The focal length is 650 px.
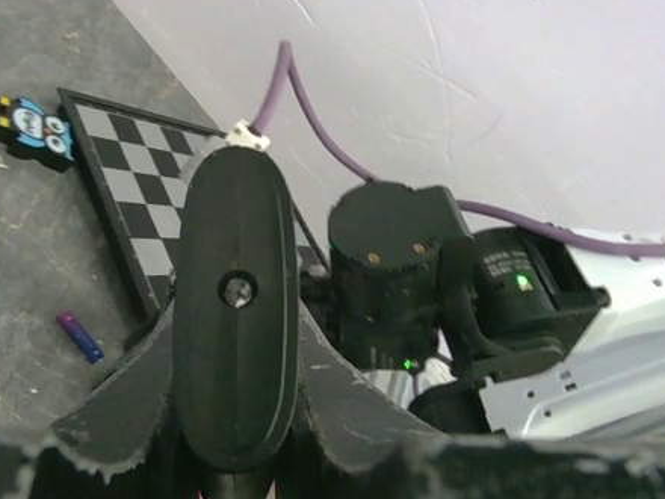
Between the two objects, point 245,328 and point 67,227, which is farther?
point 67,227

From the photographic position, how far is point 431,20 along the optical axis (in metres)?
0.742

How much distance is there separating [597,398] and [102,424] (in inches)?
19.50

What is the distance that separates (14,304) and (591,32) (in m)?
0.626

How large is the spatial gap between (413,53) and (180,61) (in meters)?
0.293

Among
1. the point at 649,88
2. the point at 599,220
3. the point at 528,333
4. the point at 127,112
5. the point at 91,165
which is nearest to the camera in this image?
the point at 528,333

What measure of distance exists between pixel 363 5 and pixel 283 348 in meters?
0.735

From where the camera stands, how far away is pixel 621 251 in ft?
1.342

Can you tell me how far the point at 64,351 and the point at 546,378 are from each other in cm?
35.8

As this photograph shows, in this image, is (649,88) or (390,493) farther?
(649,88)

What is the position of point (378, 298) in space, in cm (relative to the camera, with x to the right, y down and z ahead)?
(2.1, 2.4, 33.3)

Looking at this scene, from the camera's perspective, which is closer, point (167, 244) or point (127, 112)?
point (167, 244)

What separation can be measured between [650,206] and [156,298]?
1.835ft

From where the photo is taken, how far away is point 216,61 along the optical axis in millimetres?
807

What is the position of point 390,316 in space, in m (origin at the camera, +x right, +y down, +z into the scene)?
(0.028, 0.034, 0.345)

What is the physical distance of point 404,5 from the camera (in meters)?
0.742

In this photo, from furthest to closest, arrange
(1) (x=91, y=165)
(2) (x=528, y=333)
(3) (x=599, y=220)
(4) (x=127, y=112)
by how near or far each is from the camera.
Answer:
(3) (x=599, y=220) > (4) (x=127, y=112) > (1) (x=91, y=165) > (2) (x=528, y=333)

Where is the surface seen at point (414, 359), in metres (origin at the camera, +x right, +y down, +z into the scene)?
(0.045, 0.062, 0.381)

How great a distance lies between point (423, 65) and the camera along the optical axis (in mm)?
761

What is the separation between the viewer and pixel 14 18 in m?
0.590

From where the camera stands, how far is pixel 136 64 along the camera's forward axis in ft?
2.386

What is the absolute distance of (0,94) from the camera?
0.521m

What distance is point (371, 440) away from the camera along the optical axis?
3.10 inches
